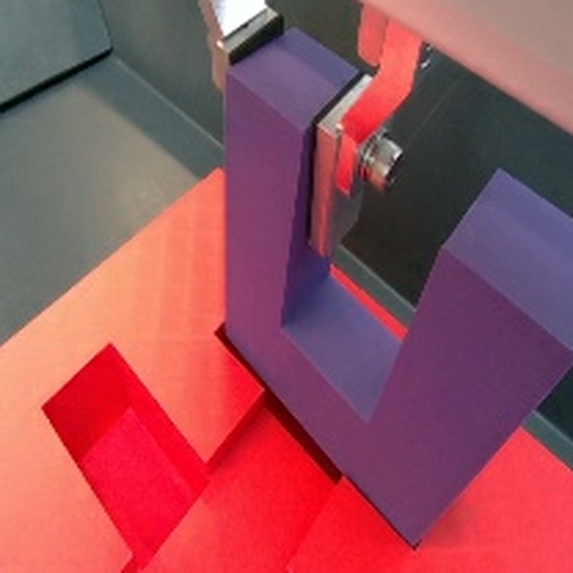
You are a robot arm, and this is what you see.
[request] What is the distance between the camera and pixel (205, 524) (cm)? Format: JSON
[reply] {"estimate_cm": 16.3}
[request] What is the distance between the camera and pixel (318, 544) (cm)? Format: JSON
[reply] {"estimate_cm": 15.5}
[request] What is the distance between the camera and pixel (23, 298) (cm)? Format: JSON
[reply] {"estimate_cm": 25.8}
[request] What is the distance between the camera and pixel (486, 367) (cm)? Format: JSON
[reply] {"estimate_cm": 10.3}
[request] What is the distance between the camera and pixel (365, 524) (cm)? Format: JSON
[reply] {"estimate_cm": 16.0}
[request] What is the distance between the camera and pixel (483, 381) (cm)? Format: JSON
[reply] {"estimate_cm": 10.6}
